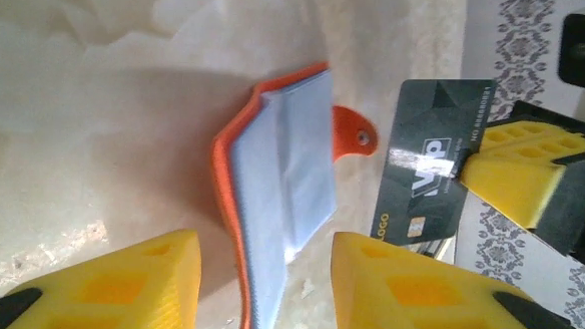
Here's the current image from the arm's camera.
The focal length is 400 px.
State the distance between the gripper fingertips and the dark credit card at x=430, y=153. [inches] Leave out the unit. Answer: 4.5
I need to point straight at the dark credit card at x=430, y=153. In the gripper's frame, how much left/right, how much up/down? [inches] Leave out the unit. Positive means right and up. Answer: [3.0, -1.0]
